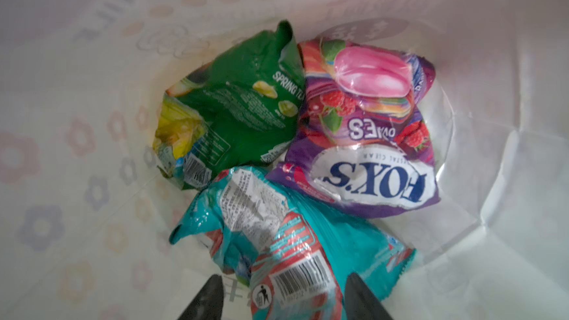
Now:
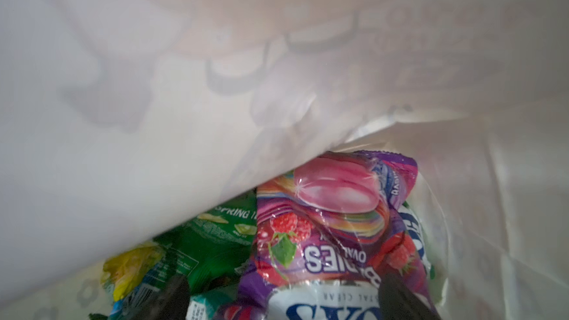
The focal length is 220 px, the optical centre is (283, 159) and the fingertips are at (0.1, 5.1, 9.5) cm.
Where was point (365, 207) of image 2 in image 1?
[399, 93]
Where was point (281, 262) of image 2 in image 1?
[330, 129]
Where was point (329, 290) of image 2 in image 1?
[369, 151]
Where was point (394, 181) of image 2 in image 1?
[420, 77]
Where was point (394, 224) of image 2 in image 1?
[414, 115]
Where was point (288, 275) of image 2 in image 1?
[335, 140]
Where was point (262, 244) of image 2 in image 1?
[314, 115]
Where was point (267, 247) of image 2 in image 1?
[318, 117]
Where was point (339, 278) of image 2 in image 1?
[377, 142]
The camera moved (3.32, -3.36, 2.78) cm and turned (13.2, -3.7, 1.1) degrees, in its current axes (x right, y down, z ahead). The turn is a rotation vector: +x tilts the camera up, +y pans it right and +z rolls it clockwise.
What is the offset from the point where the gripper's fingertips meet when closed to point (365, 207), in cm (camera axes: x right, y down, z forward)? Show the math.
Same point in image 1: (399, 93)
Lens distortion: small, but non-square pixels can throw off triangulation
Estimated depth ≈ 12.9 cm
Right of the camera ≈ 4.8 cm
Down from the camera ≈ 2.6 cm
From the fingertips = (right, down, depth) - fingertips = (4.8, 2.6, 12.9) - (0.1, 5.1, 9.5) = (4.7, -2.5, 3.4) cm
Is that point where the fingertips would close? no
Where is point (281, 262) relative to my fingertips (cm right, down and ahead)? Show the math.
Same point in image 1: (330, 129)
Lens distortion: small, but non-square pixels can throw off triangulation
Estimated depth ≈ 11.2 cm
Right of the camera ≈ -0.1 cm
Down from the camera ≈ 4.9 cm
From the fingertips = (right, down, depth) - fingertips = (-0.1, 4.9, 11.2) - (0.1, 5.1, 9.5) = (-0.2, -0.2, 1.7) cm
Is that point where the fingertips would close? no
